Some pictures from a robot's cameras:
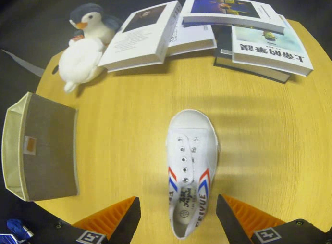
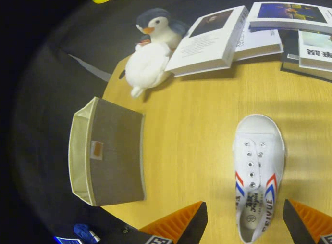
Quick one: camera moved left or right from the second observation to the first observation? right
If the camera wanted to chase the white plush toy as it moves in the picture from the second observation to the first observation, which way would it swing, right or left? left
